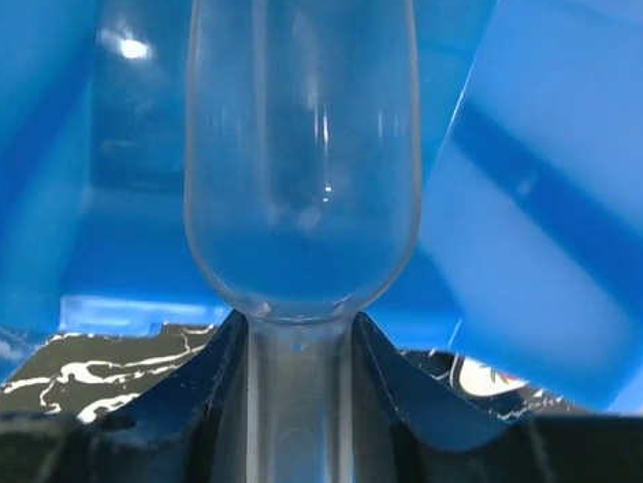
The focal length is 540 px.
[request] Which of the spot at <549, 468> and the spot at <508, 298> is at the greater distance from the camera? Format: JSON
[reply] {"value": "spot at <508, 298>"}
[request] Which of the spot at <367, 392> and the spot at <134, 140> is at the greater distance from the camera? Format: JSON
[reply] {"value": "spot at <134, 140>"}
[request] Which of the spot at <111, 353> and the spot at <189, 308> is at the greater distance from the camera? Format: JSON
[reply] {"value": "spot at <111, 353>"}
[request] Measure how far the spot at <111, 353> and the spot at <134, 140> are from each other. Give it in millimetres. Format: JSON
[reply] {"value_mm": 169}
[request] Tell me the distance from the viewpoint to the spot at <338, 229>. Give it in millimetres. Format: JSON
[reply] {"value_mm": 134}
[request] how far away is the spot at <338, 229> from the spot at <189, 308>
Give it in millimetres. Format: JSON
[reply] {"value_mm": 60}
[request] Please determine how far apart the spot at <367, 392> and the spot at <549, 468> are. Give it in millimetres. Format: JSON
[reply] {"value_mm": 58}
